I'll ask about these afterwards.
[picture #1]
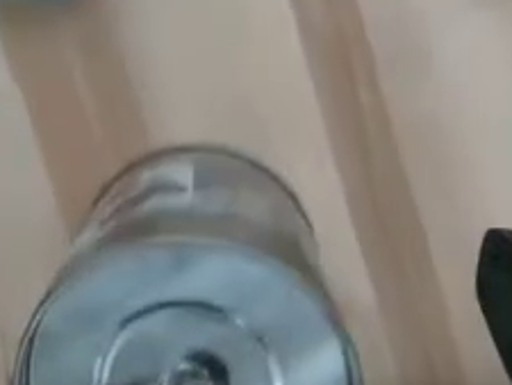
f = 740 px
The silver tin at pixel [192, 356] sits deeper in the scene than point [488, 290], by 2.0 in.
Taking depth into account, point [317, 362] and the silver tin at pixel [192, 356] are 1.1 in apart.
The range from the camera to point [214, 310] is 6.3 in.
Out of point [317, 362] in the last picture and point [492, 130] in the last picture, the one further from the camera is point [492, 130] in the last picture.
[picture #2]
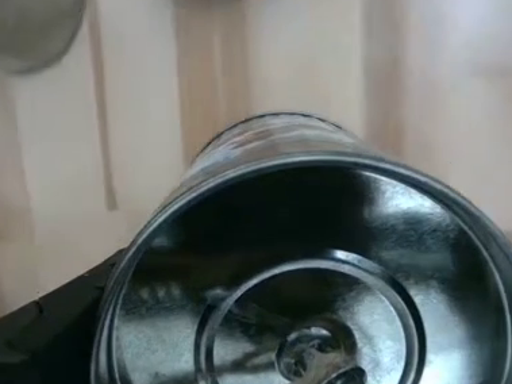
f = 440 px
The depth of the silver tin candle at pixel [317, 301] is 2.8 in.
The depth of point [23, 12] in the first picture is 8.7 in.
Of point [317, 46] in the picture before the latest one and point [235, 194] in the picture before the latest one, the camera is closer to point [235, 194] in the picture before the latest one.
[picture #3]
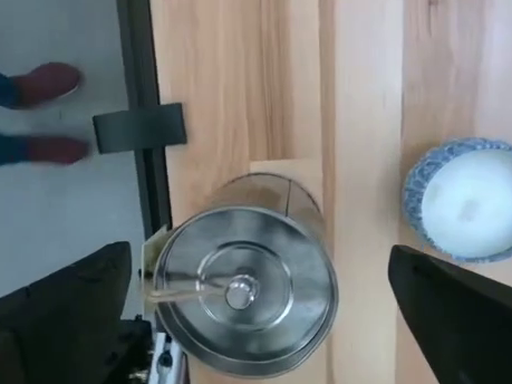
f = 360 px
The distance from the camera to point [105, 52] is 36.8 in.
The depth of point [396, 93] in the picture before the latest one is 8.2 in.
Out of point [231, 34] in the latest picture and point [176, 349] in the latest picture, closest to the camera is point [231, 34] in the latest picture.
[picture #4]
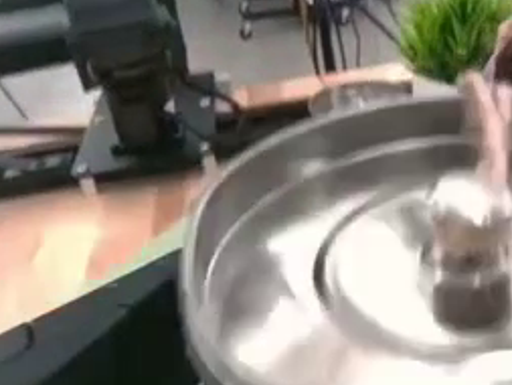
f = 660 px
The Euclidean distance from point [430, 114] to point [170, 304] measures 2.0 in.
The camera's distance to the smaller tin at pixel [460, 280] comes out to 3.2 in.
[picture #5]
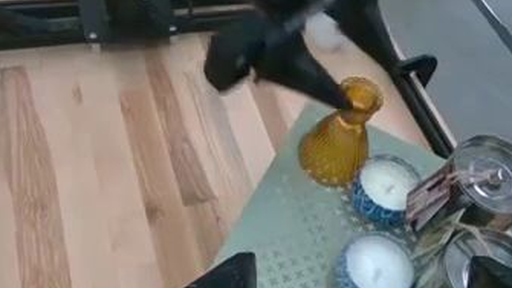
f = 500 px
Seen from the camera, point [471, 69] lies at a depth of 85.7 in.
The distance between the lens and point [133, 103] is 26.8 in.
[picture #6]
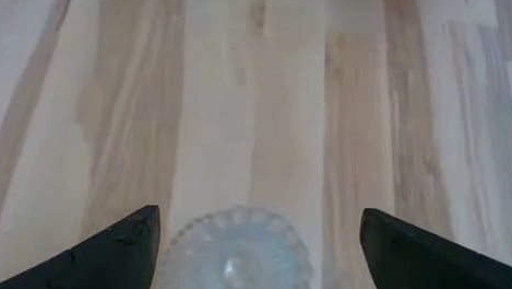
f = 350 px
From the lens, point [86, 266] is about 2.5 in away.
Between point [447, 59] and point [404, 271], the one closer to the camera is point [404, 271].
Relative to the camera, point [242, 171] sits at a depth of 8.3 in.
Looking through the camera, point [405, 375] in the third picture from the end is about 3.0 in away.
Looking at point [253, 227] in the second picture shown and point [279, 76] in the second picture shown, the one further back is point [279, 76] in the second picture shown.
